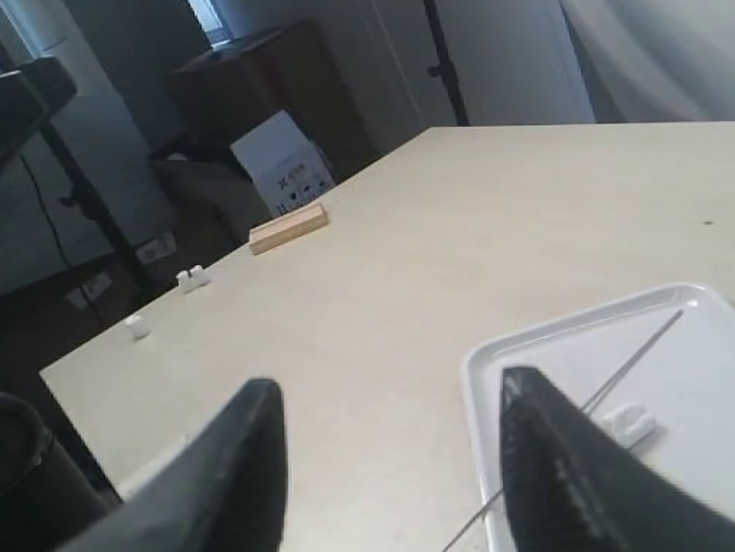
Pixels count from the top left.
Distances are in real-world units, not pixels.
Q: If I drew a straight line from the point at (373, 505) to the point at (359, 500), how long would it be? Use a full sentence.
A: The distance from the point at (373, 505) to the point at (359, 500) is 1.4 cm.
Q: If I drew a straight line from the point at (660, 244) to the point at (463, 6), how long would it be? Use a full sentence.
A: The distance from the point at (660, 244) to the point at (463, 6) is 96.5 cm.
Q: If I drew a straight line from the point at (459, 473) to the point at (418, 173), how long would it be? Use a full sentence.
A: The distance from the point at (459, 473) to the point at (418, 173) is 60.8 cm.
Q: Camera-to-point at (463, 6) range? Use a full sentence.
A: The camera's distance to the point at (463, 6) comes out to 141.7 cm.
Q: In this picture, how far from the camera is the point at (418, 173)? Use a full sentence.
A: The camera sees the point at (418, 173) at a depth of 101.1 cm.
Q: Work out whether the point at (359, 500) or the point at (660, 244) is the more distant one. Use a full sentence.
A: Seen from the camera, of the point at (359, 500) and the point at (660, 244) the further one is the point at (660, 244).
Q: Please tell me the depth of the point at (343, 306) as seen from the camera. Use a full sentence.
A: From the viewpoint of this photo, the point at (343, 306) is 74.2 cm away.
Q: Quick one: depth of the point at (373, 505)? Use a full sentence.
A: The point at (373, 505) is at a depth of 47.6 cm.
